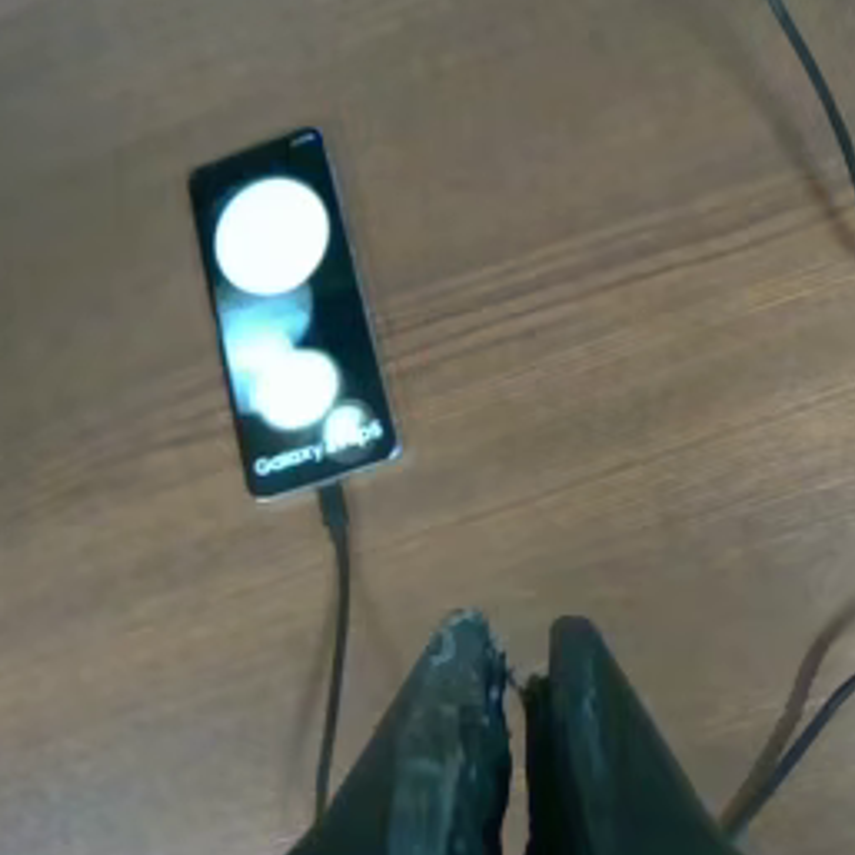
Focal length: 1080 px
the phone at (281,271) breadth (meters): 0.069
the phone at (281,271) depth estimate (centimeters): 50.0
